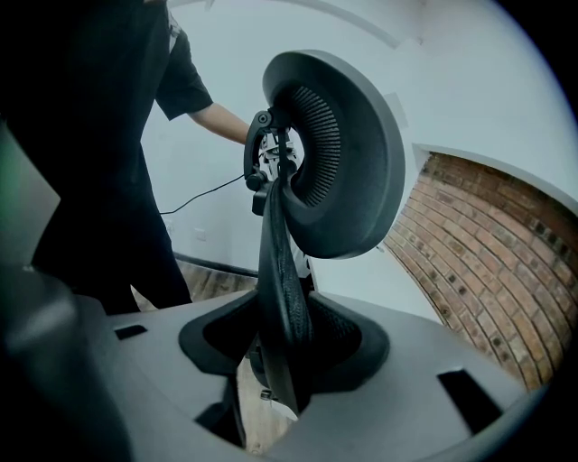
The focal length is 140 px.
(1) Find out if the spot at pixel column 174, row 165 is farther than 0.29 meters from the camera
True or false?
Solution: True
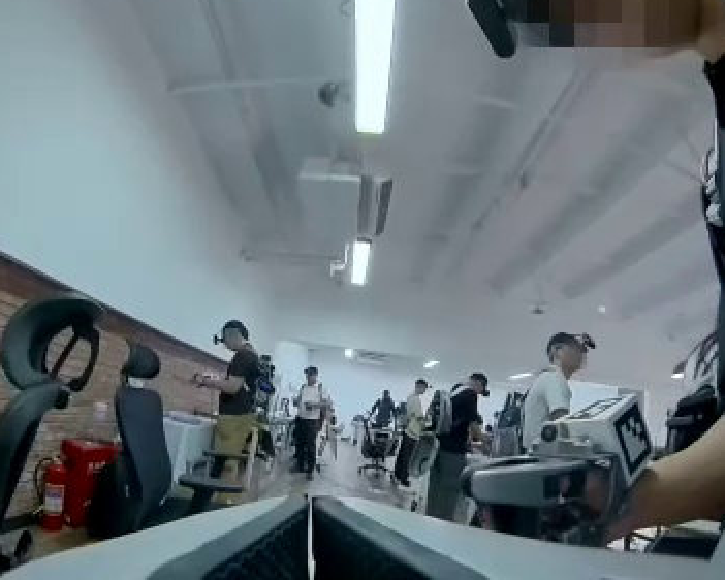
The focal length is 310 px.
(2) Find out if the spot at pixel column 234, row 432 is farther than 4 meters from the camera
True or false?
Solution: False
